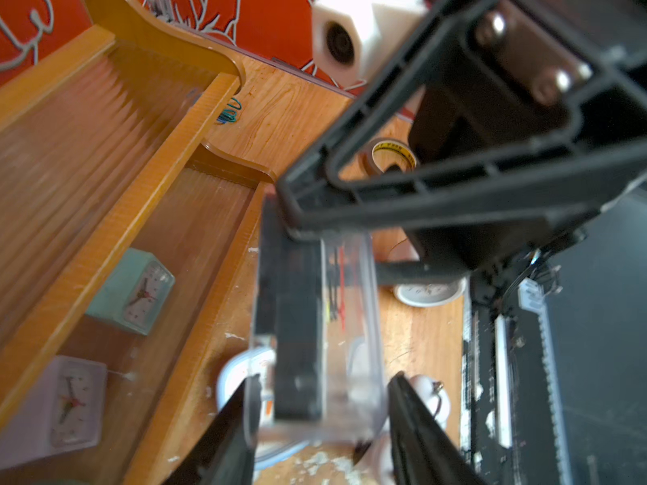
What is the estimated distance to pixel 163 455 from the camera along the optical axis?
0.792 ft

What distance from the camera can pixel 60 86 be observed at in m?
0.21

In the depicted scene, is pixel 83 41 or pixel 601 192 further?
pixel 83 41

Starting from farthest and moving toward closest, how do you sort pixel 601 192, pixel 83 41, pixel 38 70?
1. pixel 83 41
2. pixel 38 70
3. pixel 601 192

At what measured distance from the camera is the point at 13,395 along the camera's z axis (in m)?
0.12

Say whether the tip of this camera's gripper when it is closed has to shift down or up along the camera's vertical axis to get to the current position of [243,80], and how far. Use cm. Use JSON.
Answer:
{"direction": "up", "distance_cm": 19.8}

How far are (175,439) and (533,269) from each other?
50.4 centimetres

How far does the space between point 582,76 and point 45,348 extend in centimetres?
22.6

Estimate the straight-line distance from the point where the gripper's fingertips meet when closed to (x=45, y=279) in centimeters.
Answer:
16.7

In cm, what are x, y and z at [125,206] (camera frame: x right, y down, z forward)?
(-13.0, -2.2, 17.5)

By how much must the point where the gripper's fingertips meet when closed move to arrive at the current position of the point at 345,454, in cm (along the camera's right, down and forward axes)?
(2.3, 14.7, 17.7)

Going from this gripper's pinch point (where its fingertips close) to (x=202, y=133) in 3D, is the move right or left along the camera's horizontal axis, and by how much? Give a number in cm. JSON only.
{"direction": "left", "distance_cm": 9.9}

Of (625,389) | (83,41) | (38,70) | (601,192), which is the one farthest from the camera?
(625,389)

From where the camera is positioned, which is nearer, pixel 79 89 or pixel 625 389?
pixel 79 89

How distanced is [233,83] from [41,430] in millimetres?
285

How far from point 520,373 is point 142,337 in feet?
1.47

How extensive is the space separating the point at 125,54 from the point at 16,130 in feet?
0.39

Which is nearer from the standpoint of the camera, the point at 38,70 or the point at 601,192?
the point at 601,192

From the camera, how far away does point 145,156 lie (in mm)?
207

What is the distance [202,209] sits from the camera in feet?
1.19

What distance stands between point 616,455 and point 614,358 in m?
0.12

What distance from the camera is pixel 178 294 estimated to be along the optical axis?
1.009 ft

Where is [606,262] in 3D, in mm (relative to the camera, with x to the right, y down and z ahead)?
(496, 32, 483)

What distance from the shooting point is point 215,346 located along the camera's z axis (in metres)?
0.29

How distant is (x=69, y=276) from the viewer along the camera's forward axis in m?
0.15

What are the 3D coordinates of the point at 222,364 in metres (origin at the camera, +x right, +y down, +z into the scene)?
(-0.105, 0.119, 0.286)

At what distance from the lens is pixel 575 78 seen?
0.210ft
